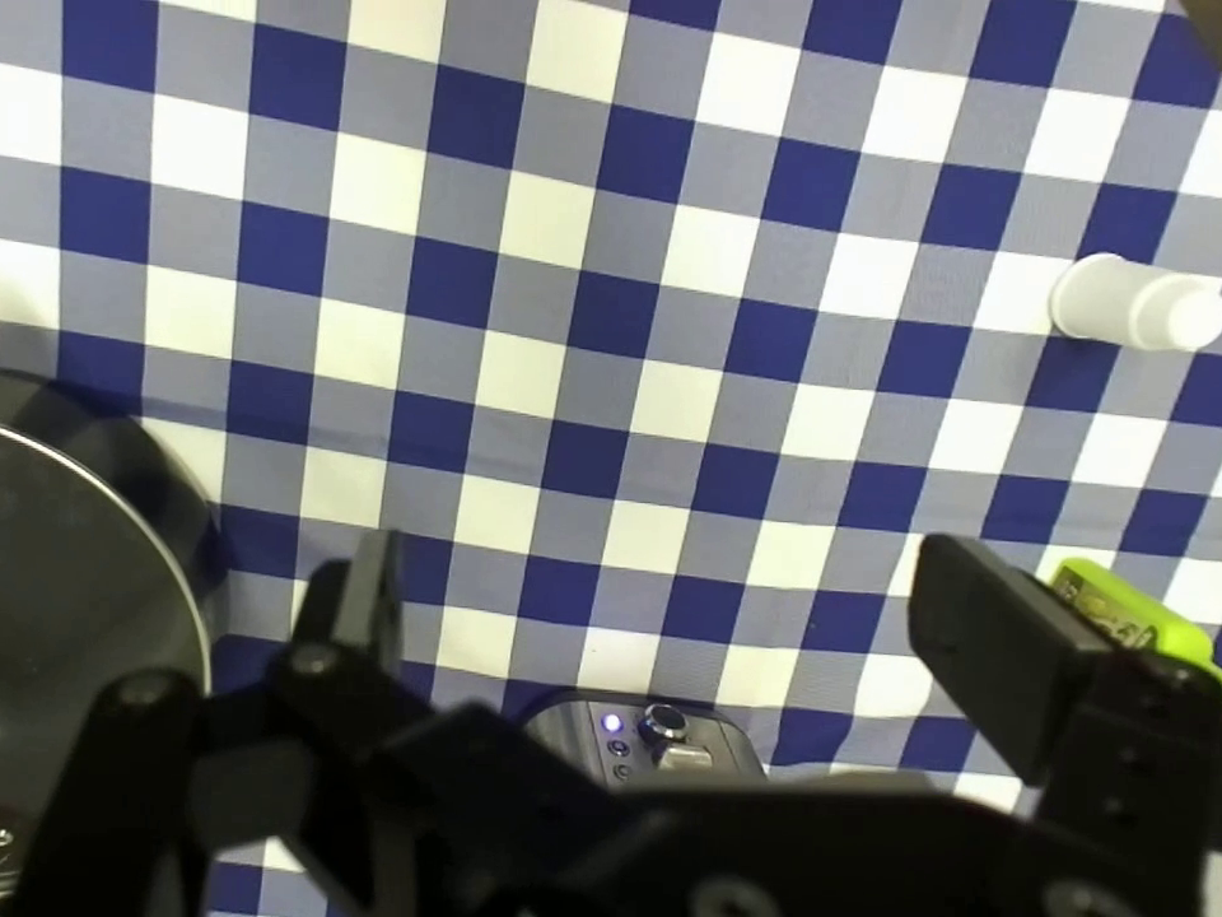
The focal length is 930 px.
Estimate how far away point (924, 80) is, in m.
0.462
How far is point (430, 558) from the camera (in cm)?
53.4
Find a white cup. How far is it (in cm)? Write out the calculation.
Location: (1125, 305)
Edges: (1130, 348), (1146, 265)
Size in pixels = sqrt((1146 - 1130)^2 + (348 - 265)^2) = 85 px
True size: about 4.0 cm
Depth = focal length * true size / size in pixels = 930 * 4.0 / 85 = 43.8 cm
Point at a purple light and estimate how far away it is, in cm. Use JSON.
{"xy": [612, 724], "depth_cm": 52.3}
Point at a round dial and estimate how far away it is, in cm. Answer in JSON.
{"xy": [666, 721], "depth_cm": 51.5}
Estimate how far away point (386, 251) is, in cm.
47.7
